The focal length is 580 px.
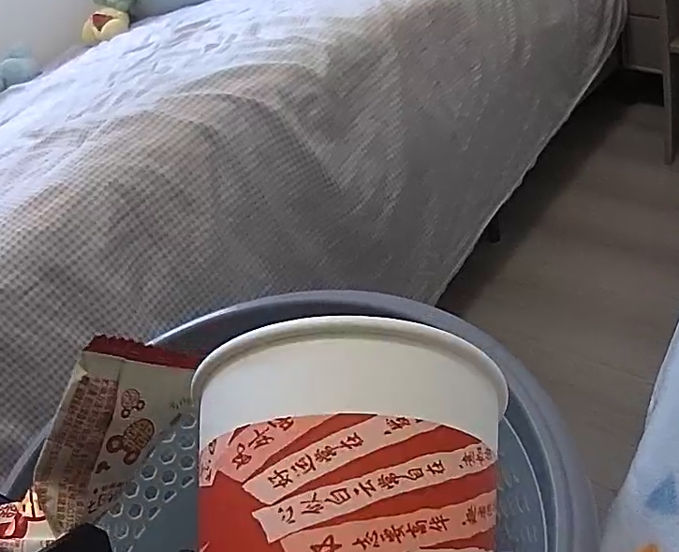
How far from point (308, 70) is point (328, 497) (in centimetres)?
56.2

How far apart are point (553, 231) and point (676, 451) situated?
0.916 meters

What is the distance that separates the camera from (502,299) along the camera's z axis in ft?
3.065

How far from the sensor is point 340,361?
97mm

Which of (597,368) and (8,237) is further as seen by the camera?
(597,368)

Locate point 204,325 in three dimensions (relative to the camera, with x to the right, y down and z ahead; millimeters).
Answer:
(-70, 24, 292)

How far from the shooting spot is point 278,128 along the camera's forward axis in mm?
560

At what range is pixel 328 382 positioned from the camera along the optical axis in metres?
0.095

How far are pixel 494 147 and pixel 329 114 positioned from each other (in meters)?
0.379

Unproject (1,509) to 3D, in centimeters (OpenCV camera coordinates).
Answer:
(-11.8, 7.3, 16.1)

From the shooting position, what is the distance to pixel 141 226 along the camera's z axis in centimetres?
47.1

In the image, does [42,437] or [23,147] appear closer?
[42,437]

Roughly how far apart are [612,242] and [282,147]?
2.314 feet

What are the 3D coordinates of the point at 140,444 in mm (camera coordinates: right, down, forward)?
(-63, 51, 167)

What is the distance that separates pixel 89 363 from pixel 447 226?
72.0 centimetres

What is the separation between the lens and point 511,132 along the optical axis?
0.930 m

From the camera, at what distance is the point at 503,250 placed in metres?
1.038

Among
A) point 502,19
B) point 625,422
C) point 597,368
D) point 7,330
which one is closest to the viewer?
point 7,330

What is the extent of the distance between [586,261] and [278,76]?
2.166 feet

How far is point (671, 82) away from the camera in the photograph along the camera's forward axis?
3.485 feet

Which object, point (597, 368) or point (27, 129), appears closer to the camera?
point (27, 129)

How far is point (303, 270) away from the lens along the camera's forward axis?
0.621m

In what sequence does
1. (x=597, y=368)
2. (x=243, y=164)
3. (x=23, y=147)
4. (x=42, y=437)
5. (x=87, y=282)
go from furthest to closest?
(x=597, y=368) > (x=23, y=147) > (x=243, y=164) > (x=87, y=282) > (x=42, y=437)
